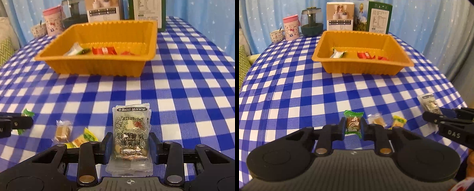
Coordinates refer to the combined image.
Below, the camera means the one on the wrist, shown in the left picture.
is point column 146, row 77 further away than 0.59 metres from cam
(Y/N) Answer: N
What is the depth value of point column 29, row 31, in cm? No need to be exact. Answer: 109 centimetres
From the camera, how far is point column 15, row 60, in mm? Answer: 488 millimetres
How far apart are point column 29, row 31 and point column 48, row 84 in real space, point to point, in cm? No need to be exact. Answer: 113 centimetres
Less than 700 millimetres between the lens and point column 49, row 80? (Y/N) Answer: Y
